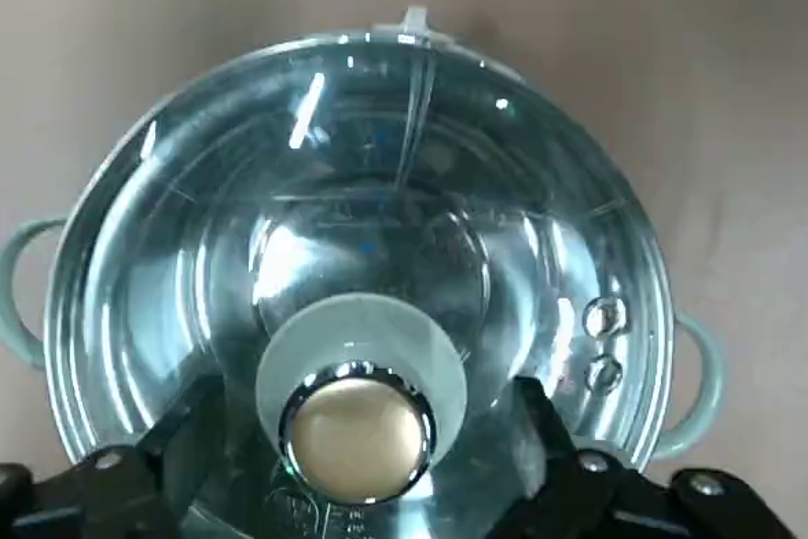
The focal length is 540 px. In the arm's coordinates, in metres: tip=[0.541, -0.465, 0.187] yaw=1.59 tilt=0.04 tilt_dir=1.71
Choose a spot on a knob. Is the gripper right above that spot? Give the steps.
Knob: pixel (356, 422)
Spot straight below the gripper: (371, 389)
Gap right in the image ≈ -0.003 m
Gap up in the image ≈ 0.002 m
Image right, in the arm's axes = (cos(yaw), sin(yaw)) = (cos(1.59), sin(1.59)) = (-0.019, 1.000)
Image up, in the arm's axes = (-sin(yaw), cos(yaw)) = (-1.000, -0.019)
Move = gap right × image right + gap up × image up = -0.003 × (-0.019, 1.000) + 0.002 × (-1.000, -0.019) = (-0.002, -0.003) m
Target = tip + move = (0.541, -0.465) + (-0.002, -0.003) = (0.539, -0.468) m
Distance to move = √((-0.002)² + (-0.003)²) = 0.004 m
Lined up (within 0.02 m)? 0.004 < 0.02, so yes
